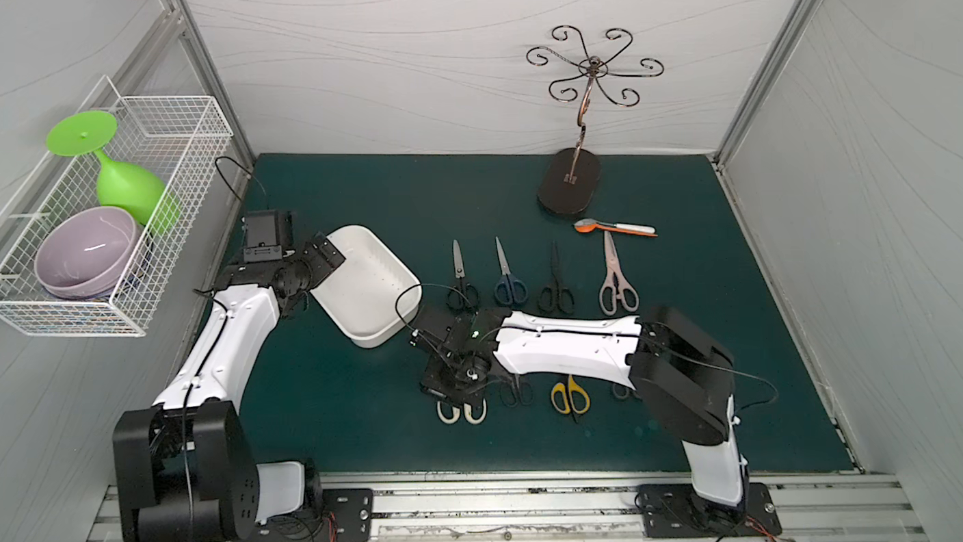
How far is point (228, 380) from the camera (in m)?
0.468
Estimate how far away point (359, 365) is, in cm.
92.2
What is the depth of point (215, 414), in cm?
42.2
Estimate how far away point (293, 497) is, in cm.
62.4
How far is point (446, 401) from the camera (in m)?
0.770
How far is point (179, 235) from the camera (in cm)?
67.4
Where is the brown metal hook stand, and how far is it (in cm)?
(561, 191), 117.0 cm
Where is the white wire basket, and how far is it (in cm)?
(122, 198), 64.7 cm
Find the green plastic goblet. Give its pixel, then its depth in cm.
(141, 196), 63.8 cm
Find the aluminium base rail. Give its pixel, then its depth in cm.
(416, 518), 76.7 cm
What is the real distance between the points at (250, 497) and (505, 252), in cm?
69.0
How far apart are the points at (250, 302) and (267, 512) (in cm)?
23.1
